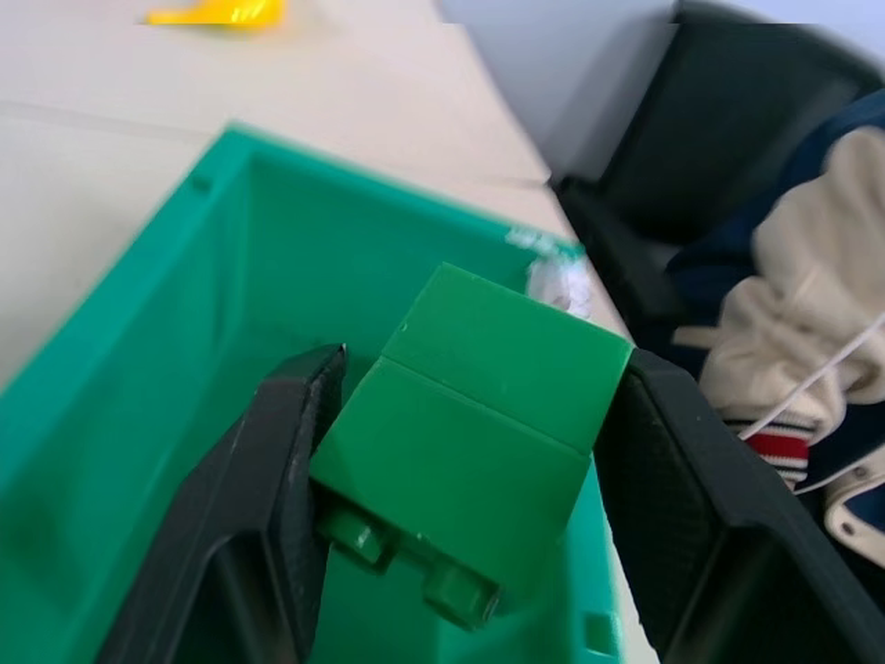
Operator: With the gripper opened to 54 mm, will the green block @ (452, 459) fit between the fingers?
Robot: yes
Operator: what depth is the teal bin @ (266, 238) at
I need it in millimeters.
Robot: About 189 mm.
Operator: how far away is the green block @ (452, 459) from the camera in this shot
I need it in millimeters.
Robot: 74 mm or so.
